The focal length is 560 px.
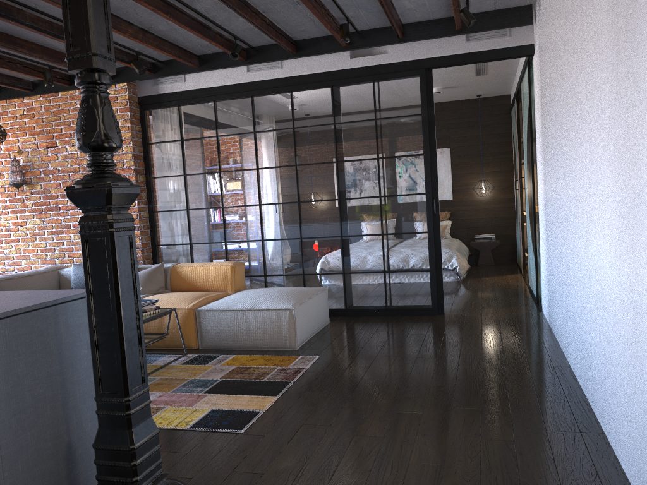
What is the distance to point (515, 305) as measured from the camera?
18.6ft

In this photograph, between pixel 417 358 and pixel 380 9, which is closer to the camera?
pixel 417 358

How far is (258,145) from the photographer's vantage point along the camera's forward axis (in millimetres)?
5814

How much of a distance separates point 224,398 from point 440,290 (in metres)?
2.74

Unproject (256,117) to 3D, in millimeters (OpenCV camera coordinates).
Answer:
(-696, -1329, 5797)

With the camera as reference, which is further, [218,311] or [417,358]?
[218,311]

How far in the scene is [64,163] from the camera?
20.5ft

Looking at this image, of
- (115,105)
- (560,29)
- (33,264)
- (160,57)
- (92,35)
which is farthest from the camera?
(33,264)

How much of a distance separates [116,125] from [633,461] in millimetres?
2301

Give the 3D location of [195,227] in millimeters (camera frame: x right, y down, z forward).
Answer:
(-1392, -208, 6098)

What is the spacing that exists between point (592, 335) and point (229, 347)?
2.85m

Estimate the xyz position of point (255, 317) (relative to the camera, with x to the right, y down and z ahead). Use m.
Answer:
(-0.55, 0.58, 4.54)

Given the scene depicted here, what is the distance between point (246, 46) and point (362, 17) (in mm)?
1254

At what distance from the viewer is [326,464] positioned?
8.12 feet

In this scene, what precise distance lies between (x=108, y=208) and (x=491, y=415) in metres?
2.12

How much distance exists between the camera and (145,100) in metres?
6.10

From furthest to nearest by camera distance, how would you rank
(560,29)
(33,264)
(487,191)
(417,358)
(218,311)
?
(487,191) → (33,264) → (218,311) → (417,358) → (560,29)

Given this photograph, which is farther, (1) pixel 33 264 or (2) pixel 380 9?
(1) pixel 33 264

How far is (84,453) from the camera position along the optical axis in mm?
2314

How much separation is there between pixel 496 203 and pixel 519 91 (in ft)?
8.05

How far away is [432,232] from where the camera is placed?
5.39m

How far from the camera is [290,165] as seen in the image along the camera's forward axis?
5.74 meters

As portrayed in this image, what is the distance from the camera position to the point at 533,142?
5723 millimetres
